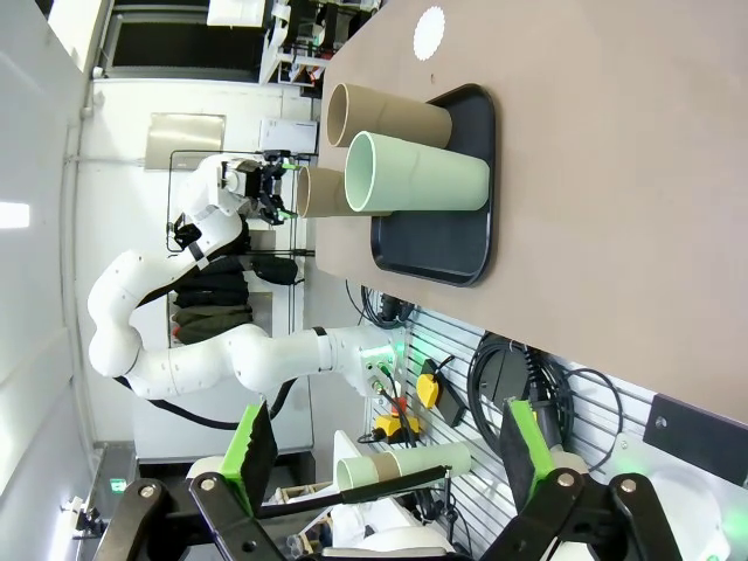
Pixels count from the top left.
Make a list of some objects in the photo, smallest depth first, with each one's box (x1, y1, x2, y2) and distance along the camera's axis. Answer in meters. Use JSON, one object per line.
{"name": "light green cup", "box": [345, 132, 491, 213], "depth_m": 0.414}
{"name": "brown cup", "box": [326, 83, 452, 148], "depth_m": 0.479}
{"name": "black tray", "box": [370, 84, 500, 286], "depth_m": 0.566}
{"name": "white paper circle", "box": [414, 6, 445, 61], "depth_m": 0.590}
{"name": "brown cup", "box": [297, 167, 388, 219], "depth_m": 0.638}
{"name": "light green cup", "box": [335, 456, 380, 491], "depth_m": 0.677}
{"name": "light green cup", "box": [385, 442, 472, 477], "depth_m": 0.751}

